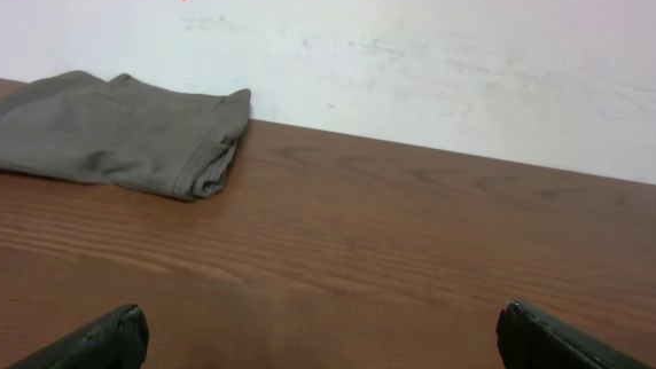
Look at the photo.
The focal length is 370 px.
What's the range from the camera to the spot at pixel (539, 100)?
Depth: 578 millimetres.
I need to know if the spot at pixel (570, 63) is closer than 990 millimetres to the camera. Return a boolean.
True
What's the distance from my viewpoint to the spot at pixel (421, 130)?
The spot at pixel (421, 130) sits about 605 millimetres away.
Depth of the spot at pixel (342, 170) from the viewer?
Depth: 507 millimetres.
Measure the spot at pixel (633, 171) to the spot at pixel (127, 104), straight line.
803 millimetres
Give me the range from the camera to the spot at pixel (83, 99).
Roughly 447 millimetres.
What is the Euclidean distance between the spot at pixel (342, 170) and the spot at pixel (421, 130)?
roughly 178 millimetres
